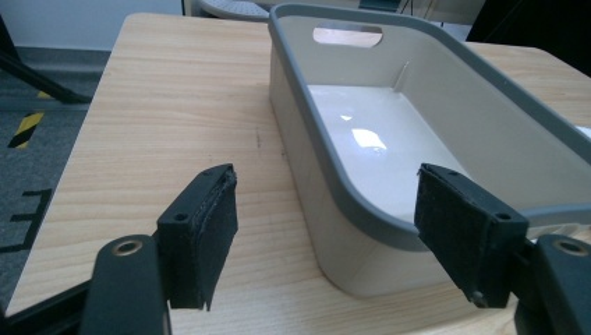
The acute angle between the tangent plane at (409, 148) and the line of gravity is 89°.
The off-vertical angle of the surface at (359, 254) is 7°.
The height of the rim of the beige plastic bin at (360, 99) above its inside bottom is 8.7 cm.
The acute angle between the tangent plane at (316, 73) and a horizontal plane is 85°.
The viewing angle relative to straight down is 46°.
